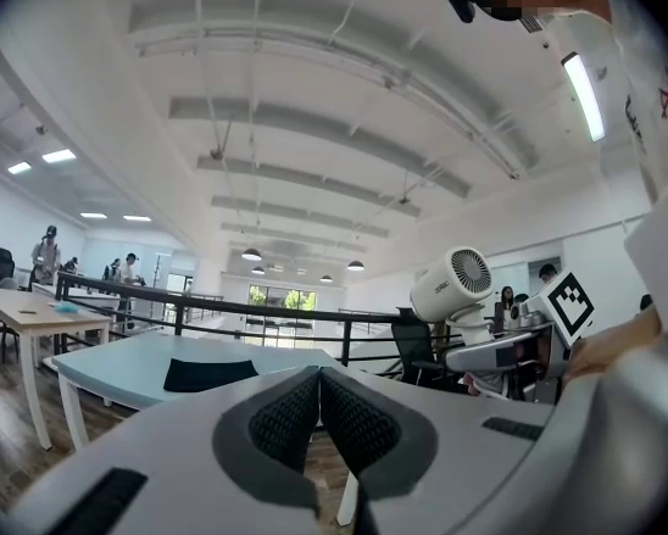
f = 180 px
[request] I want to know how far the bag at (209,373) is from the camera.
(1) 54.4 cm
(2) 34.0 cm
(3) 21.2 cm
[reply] 1
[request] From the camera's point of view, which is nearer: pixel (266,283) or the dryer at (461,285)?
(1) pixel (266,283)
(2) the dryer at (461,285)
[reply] 2
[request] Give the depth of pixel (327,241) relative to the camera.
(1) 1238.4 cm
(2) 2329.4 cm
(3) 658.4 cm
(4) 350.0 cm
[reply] 3
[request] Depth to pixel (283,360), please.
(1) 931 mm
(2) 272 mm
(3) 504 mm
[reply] 1
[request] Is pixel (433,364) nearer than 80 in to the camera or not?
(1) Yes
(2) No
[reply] 1
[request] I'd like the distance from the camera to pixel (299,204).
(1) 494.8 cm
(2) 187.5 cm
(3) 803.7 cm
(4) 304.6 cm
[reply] 1
